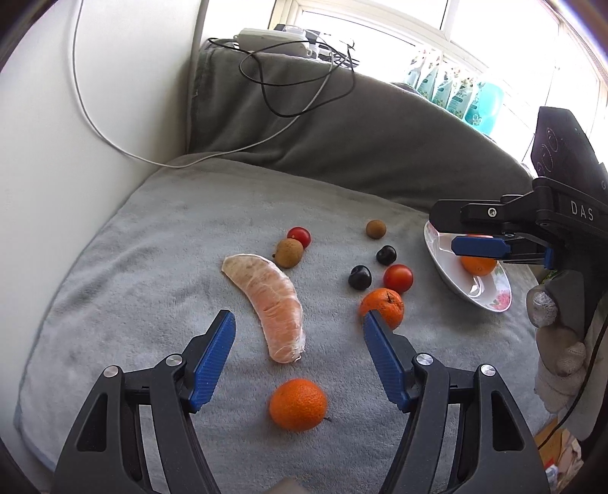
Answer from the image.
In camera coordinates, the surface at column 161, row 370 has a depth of 0.063 m.
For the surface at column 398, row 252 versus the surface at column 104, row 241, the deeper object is the surface at column 398, row 252.
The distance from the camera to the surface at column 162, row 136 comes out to 0.290 m.
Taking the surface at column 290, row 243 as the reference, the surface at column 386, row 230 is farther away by 0.086 m.
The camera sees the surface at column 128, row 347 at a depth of 0.133 m.
